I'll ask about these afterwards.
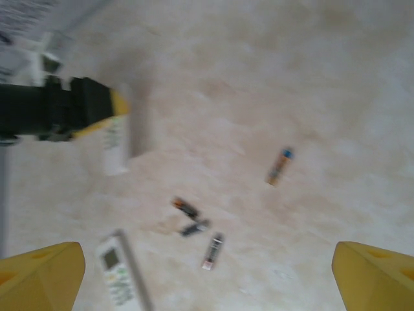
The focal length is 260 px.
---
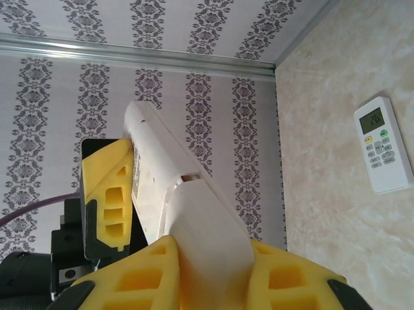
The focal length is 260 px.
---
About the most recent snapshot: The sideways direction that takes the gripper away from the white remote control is left.
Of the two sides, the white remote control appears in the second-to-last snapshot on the left.
